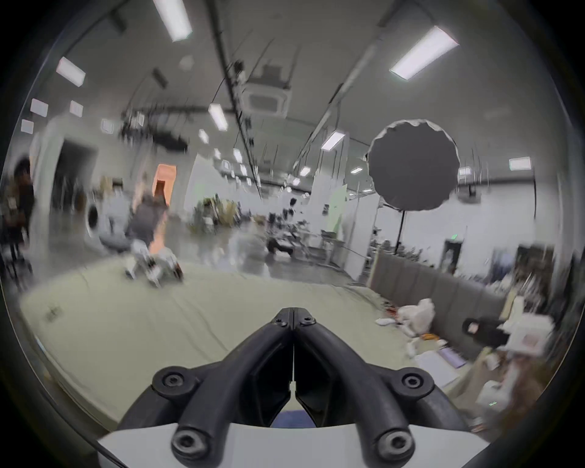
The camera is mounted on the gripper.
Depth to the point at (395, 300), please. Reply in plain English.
Seen from the camera, the point at (395, 300) lies at a depth of 1.07 metres.
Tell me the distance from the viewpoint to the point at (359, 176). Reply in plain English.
The camera depth at the point at (359, 176) is 7.17 metres.
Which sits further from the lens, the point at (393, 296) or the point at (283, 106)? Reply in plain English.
In terms of distance to the camera, between the point at (283, 106) and the point at (393, 296) the larger belongs to the point at (283, 106).
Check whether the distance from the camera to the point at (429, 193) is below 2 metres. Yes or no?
Yes.
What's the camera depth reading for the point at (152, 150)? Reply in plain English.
The distance from the camera to the point at (152, 150) is 4.99 metres.
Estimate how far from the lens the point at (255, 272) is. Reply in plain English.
The camera sees the point at (255, 272) at a depth of 2.81 metres.
